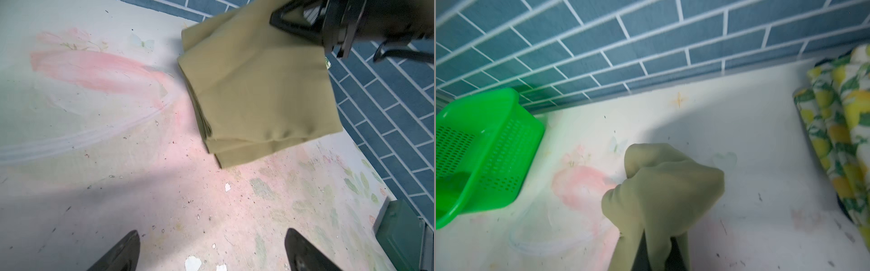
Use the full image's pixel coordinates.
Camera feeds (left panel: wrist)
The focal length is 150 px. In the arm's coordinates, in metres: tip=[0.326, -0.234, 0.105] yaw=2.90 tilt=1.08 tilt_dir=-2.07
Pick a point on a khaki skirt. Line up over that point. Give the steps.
Khaki skirt: pixel (257, 94)
Where the gripper would land: (176, 234)
Gap right in the image ~ 0.075 m
Gap up in the image ~ 0.159 m
Image right, in the arm's axes = (cos(yaw), sin(yaw)) = (cos(2.90), sin(2.90)) = (-0.971, 0.239)
Image up, in the arm's axes = (-sin(yaw), cos(yaw)) = (-0.239, -0.971)
Move = gap right * image right + gap up * image up = 0.075 * (-0.971, 0.239) + 0.159 * (-0.239, -0.971) = (-0.111, -0.136) m
Goal = tip + move = (0.326, -0.234) + (-0.111, -0.136) = (0.215, -0.370) m
Distance to move = sqrt((-0.111)**2 + (-0.136)**2) = 0.176 m
Lined up before the move (within 0.02 m)? 0.176 >= 0.02, so no
